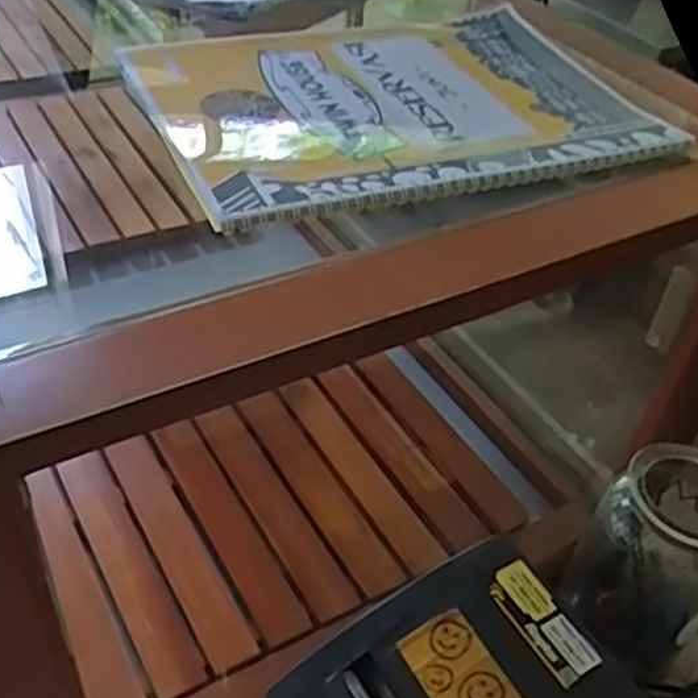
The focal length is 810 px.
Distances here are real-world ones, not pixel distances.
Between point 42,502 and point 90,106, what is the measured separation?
85.7cm

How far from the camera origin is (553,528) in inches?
28.60

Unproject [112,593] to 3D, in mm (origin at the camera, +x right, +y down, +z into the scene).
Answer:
(-185, 191, 631)

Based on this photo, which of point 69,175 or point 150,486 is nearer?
point 150,486

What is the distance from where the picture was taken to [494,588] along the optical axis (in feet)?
1.754

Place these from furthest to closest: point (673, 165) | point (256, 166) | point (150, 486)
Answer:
point (150, 486) → point (673, 165) → point (256, 166)

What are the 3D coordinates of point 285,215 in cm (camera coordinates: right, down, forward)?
(-3.1, -6.4, 39.0)

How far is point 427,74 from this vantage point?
21.22 inches

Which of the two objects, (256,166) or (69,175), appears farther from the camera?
(69,175)

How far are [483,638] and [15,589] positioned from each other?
28.9 centimetres

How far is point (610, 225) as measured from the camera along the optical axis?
1.348ft

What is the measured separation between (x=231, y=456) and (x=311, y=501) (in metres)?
0.077

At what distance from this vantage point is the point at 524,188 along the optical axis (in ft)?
1.434

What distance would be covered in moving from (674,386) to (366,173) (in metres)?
0.323

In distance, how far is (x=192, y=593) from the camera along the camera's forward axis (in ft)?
2.102

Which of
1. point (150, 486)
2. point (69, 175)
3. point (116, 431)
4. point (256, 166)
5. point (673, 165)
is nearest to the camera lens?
point (116, 431)

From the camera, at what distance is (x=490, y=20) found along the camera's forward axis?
61.9 cm

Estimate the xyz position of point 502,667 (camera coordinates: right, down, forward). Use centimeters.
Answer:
(9.5, 19.7, 49.7)

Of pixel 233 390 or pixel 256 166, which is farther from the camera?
pixel 256 166

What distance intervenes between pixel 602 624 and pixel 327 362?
481 millimetres

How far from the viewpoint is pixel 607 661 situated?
50.8 cm

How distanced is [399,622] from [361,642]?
0.028 meters

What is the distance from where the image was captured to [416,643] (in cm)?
51.2
